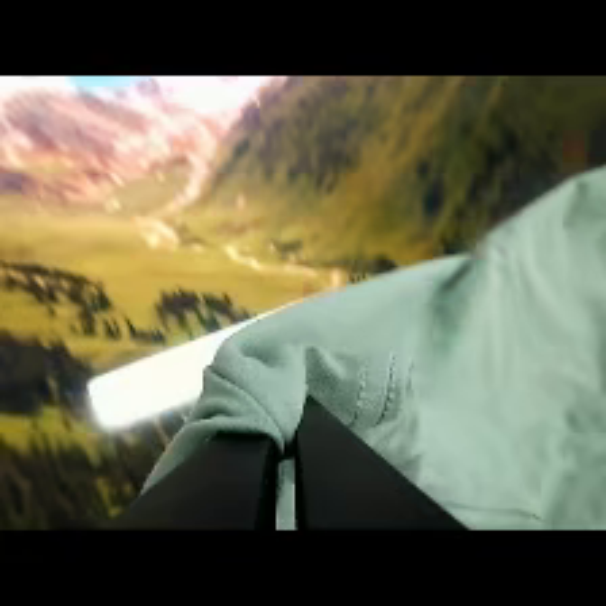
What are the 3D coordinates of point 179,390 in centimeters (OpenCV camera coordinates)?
(-9.2, 7.0, 58.4)

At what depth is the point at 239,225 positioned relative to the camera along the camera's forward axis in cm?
68.0

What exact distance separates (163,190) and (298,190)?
0.151 m

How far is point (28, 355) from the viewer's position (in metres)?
0.562

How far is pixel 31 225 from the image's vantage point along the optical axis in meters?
0.611

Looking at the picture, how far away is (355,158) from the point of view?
76.4 centimetres

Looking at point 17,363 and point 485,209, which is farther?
point 485,209

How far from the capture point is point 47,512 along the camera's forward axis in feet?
1.686

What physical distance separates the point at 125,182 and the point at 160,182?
3.6 cm

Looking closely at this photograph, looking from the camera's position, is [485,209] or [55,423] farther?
[485,209]

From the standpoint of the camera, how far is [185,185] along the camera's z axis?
684mm

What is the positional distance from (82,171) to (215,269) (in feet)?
0.541

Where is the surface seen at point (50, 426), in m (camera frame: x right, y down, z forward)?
(-0.194, 0.094, 0.542)

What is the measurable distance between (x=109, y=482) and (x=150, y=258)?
218mm

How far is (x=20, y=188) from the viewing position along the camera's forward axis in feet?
2.040

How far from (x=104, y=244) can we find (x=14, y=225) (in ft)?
0.272

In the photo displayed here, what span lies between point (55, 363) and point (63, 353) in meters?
0.012

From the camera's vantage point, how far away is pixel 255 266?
2.170ft

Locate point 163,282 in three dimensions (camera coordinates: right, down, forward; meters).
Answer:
(-0.115, -0.030, 0.626)

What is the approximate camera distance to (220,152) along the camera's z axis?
714mm
